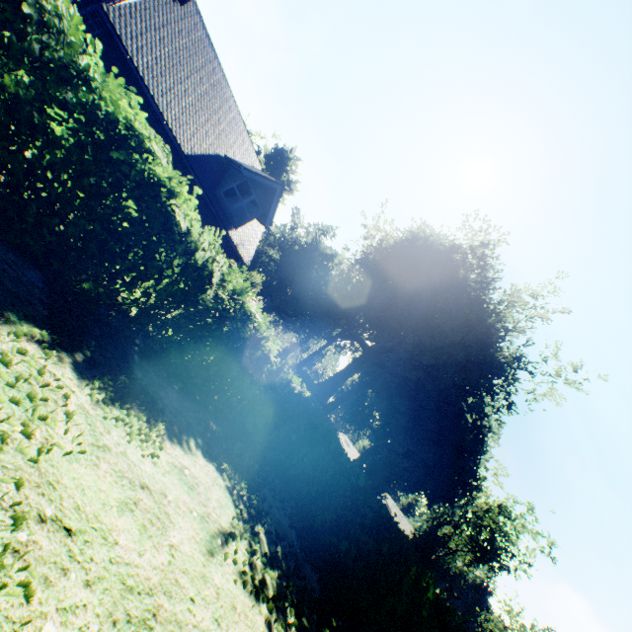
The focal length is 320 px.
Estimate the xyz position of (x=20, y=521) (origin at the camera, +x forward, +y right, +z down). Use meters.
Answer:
(2.06, -1.92, 1.34)

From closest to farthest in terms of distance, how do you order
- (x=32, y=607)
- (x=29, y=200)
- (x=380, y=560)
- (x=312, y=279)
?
(x=32, y=607)
(x=29, y=200)
(x=380, y=560)
(x=312, y=279)

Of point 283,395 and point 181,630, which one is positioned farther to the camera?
point 283,395

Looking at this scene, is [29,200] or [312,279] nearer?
[29,200]

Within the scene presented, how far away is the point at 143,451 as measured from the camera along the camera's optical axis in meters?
4.04

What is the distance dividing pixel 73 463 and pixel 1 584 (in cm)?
110

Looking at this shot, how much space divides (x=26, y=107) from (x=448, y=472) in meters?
50.2

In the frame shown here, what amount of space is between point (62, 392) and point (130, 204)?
4316 mm

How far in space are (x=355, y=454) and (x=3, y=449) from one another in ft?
212

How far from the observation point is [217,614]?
343 cm

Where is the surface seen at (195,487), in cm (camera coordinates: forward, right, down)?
(473, -181, 256)

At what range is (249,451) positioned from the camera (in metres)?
9.06

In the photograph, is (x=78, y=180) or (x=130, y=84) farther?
(x=130, y=84)

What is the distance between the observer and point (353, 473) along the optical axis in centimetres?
1080

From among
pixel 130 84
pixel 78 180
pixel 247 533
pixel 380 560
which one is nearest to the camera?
pixel 78 180

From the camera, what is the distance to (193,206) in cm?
502

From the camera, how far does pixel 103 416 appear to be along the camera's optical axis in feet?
12.1

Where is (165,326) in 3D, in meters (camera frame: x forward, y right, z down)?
(6.33, -3.02, 0.21)

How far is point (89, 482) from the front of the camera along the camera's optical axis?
290cm

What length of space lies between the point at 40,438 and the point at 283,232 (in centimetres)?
6771

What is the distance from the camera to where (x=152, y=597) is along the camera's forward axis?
9.07ft

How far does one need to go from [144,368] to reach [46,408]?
279 cm

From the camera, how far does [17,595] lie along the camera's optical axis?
1854mm
